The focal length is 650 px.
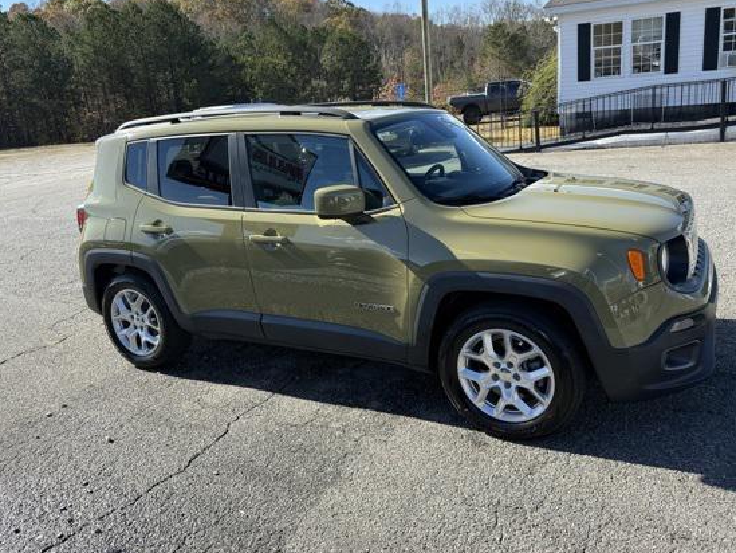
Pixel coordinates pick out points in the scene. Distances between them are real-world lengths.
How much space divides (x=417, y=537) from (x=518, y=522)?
45cm

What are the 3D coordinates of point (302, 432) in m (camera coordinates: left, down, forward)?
(0.38, 0.91, 3.82)

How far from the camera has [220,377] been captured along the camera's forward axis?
4.69 m

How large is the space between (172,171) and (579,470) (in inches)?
126

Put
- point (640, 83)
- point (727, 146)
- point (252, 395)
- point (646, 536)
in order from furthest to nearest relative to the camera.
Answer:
1. point (640, 83)
2. point (727, 146)
3. point (252, 395)
4. point (646, 536)

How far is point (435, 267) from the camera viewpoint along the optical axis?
11.3 feet

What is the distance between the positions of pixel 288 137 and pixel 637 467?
104 inches

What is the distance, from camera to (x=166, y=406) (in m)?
4.33

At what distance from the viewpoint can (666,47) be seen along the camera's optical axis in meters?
17.9

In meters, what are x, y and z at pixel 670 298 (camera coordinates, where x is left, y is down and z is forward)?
(-1.50, 0.11, 3.18)

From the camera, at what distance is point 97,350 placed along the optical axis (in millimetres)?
5410

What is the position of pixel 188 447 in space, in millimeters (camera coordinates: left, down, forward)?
(1029, 979, 3779)

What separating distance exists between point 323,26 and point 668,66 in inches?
1824

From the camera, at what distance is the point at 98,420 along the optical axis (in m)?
4.20

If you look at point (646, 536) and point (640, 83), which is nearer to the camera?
point (646, 536)

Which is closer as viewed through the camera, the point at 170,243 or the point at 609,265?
the point at 609,265

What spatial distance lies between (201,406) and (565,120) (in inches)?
694

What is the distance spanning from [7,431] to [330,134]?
276cm

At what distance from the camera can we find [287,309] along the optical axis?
4.05m

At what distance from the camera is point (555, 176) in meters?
4.47

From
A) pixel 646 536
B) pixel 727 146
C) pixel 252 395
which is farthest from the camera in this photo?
pixel 727 146

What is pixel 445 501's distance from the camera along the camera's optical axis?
10.1 ft
